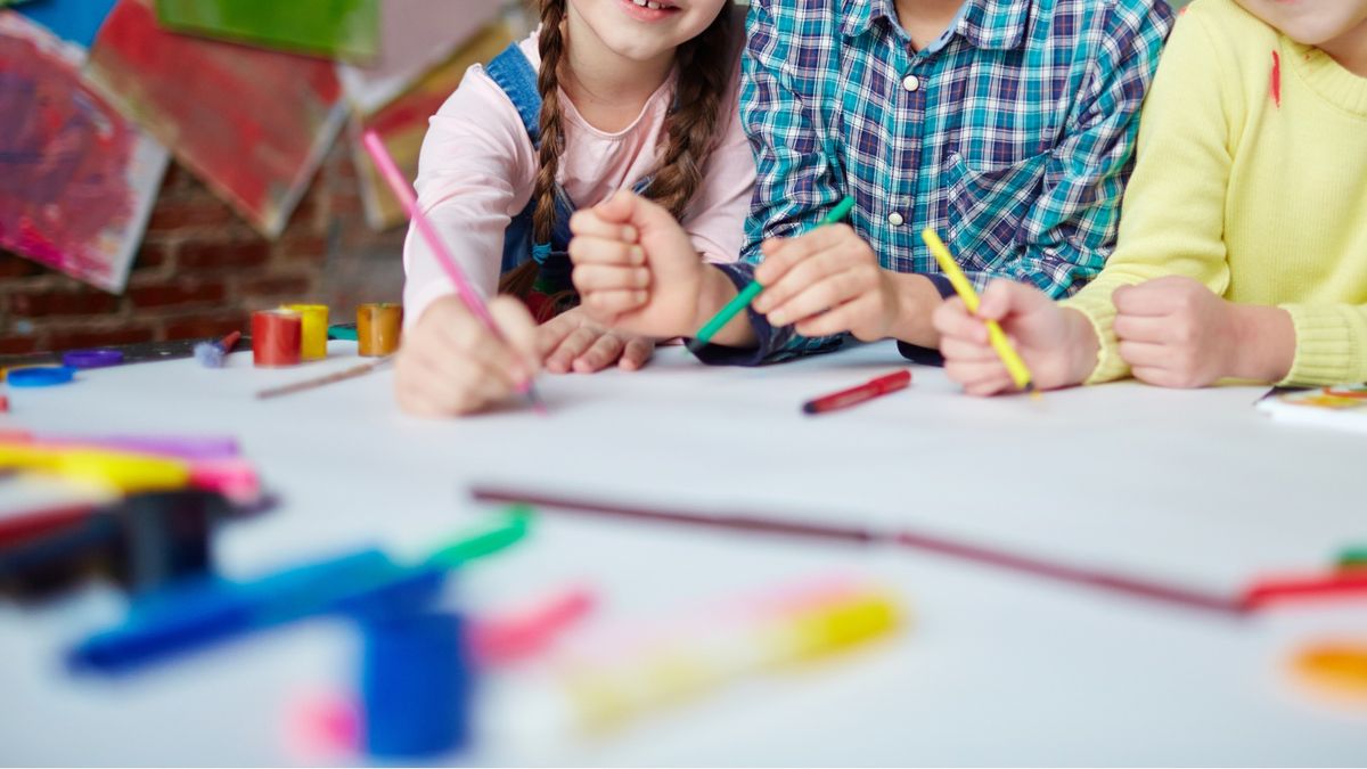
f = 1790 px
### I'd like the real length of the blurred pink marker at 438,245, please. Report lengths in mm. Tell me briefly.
Approximately 162 millimeters.

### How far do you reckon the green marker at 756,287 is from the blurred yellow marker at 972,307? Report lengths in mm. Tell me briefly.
I get 115 millimeters.

